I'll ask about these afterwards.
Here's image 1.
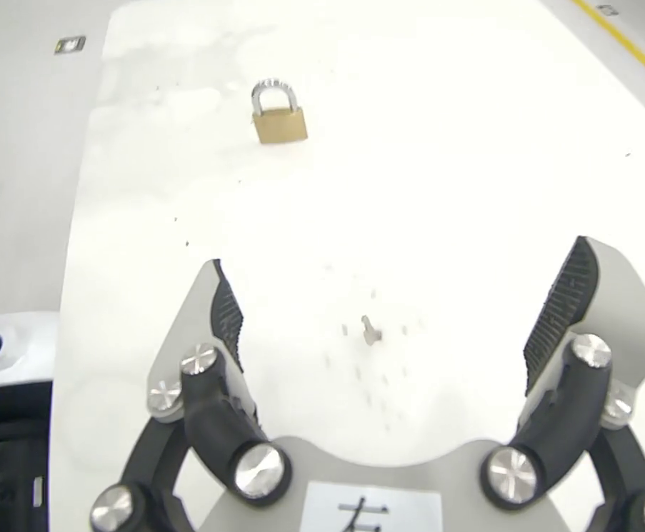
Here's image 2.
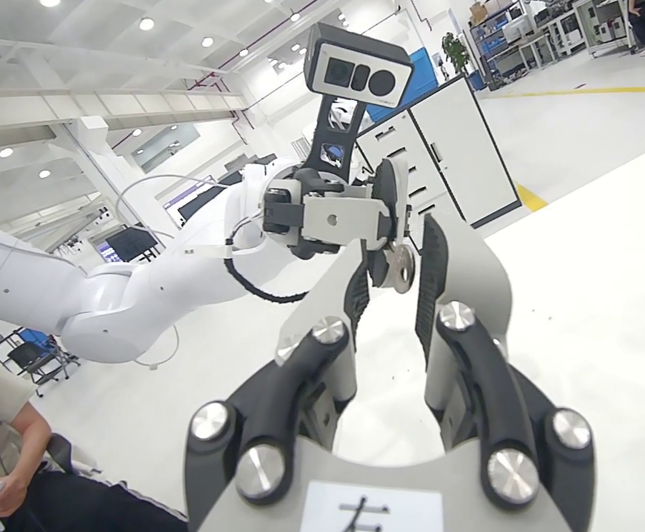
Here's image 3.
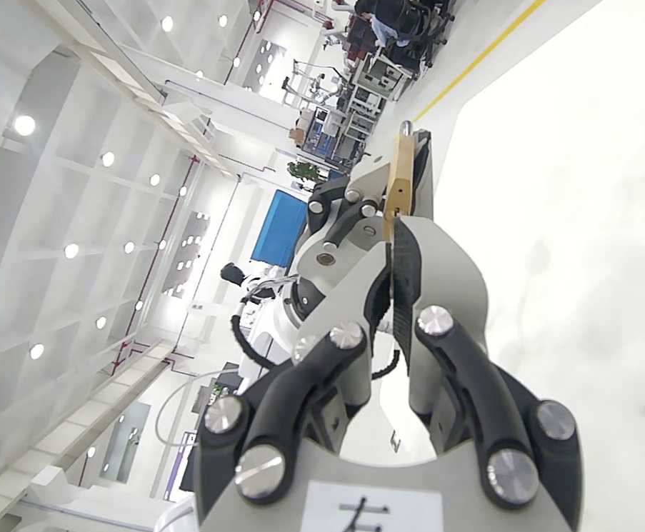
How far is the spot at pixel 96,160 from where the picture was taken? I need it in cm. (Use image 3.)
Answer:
438.8 centimeters
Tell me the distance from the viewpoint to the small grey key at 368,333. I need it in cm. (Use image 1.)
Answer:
23.9 centimeters
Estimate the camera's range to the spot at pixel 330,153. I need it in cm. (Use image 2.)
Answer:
25.4 centimeters
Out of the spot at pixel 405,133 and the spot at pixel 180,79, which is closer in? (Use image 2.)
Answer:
the spot at pixel 405,133
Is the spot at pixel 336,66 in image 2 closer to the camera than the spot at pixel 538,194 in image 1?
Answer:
yes
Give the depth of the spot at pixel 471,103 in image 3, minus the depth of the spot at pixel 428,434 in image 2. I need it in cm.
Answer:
25.4 centimeters
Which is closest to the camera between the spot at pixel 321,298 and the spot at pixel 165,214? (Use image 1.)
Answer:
the spot at pixel 321,298
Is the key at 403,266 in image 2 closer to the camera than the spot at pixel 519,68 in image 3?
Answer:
yes
